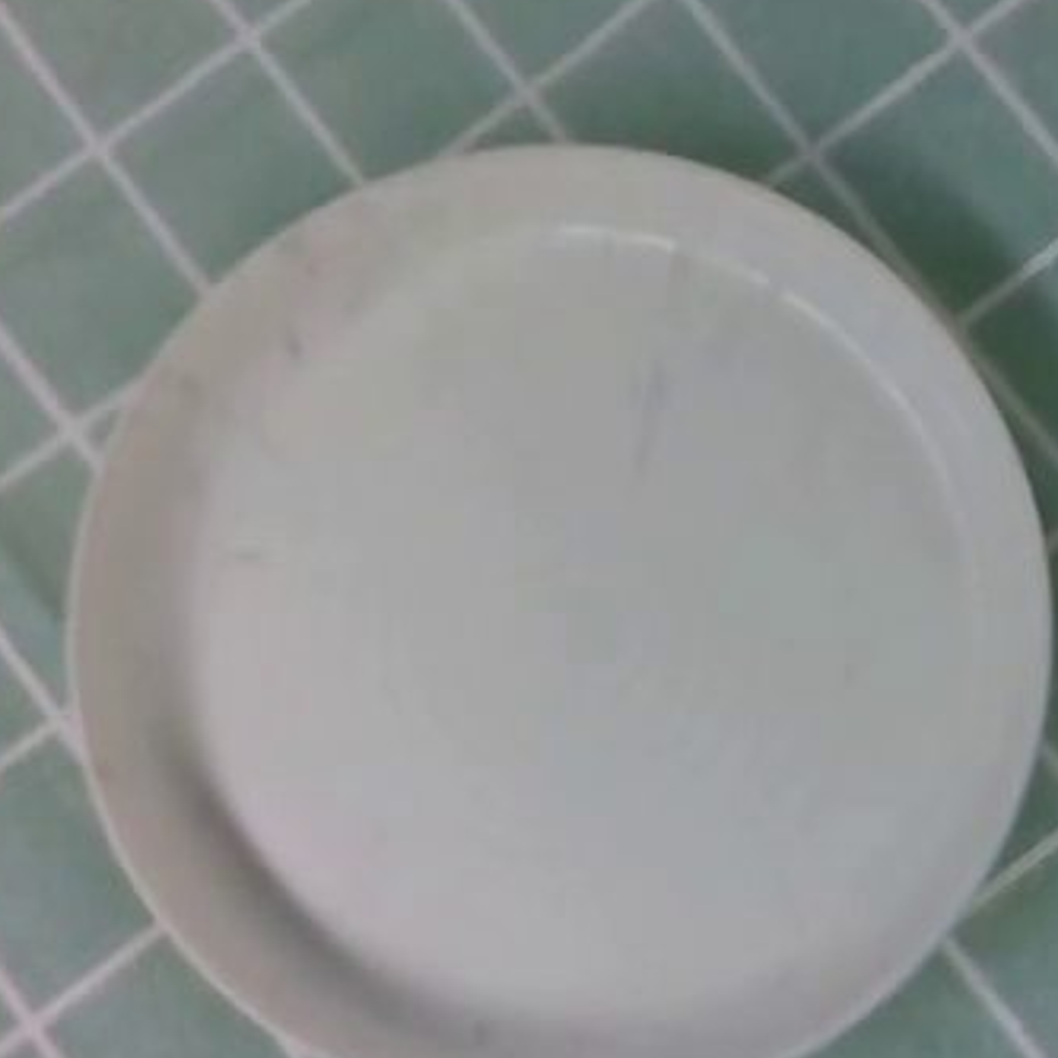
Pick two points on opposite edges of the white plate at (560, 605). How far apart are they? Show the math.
Real size ~ 19.8 cm
Edges: (71, 632), (1046, 632)
Size in the image = 1046 - 71 = 975 px
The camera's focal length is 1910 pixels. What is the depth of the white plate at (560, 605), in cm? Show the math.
Depth = focal length * real size / size in the image = 1910 * 19.8 / 975 = 38.8 cm
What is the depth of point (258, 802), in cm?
39.6
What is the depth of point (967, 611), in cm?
39.1
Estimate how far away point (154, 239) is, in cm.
42.1
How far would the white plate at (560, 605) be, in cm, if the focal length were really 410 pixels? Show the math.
Depth = focal length * real size / size in the image = 410 * 19.8 / 975 = 8.3 cm
